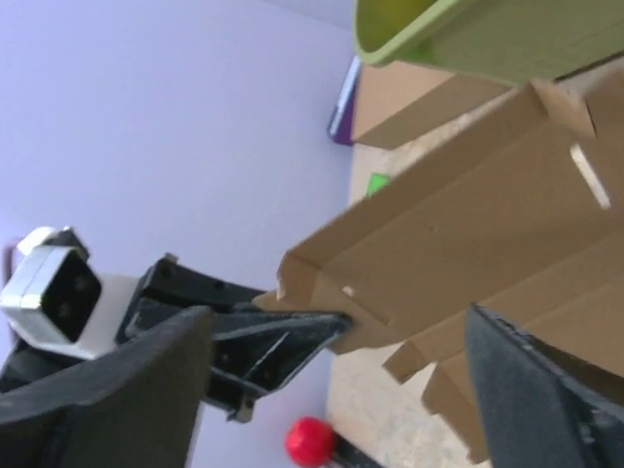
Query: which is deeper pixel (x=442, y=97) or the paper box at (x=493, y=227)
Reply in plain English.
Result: The more distant is pixel (x=442, y=97).
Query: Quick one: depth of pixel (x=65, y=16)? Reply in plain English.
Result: About 76.5 centimeters.
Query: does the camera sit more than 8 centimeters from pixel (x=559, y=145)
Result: Yes
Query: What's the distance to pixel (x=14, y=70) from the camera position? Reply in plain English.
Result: I'd say 73.4 centimeters.
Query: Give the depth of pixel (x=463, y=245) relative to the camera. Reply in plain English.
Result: Pixel (x=463, y=245) sits about 21.1 centimeters away.
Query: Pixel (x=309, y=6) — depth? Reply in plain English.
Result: I'd say 87.4 centimeters.
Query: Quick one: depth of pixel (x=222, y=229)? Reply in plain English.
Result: Around 80.7 centimeters.
